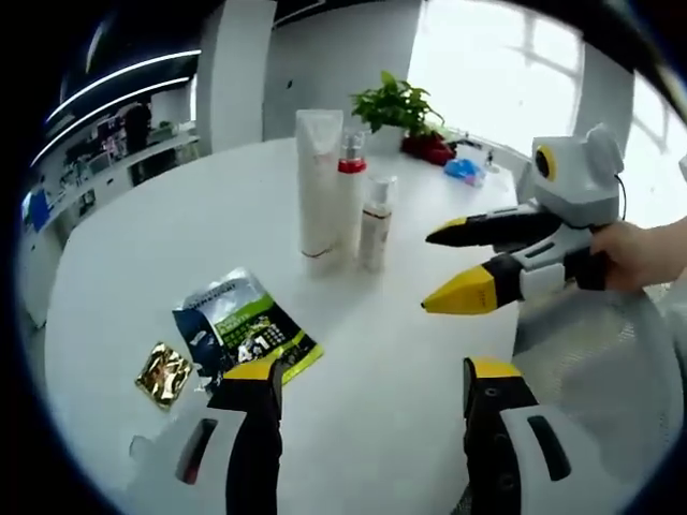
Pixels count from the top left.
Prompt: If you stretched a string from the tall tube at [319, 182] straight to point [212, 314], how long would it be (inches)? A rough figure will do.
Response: 7 inches

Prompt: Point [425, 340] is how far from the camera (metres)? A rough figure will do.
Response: 0.22 metres

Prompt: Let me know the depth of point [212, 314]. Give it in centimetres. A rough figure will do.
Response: 20 centimetres

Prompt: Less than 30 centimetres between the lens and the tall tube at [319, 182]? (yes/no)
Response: Yes

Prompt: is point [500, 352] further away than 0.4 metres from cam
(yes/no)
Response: No

